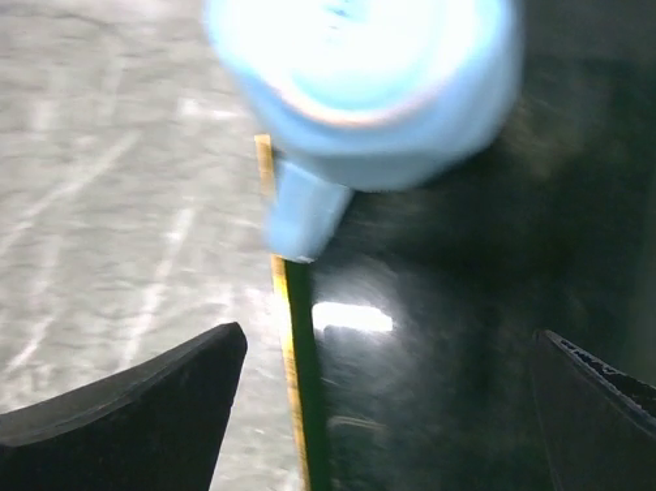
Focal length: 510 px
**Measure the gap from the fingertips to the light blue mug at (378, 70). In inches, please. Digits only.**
2.9

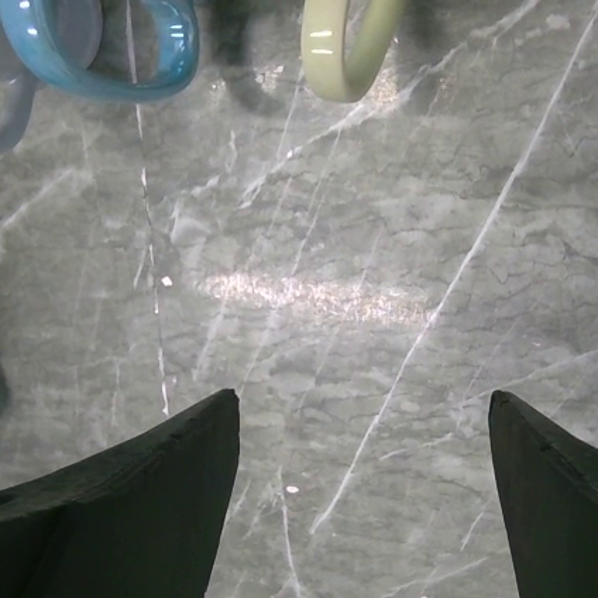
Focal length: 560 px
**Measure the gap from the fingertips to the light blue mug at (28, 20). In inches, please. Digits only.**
6.1

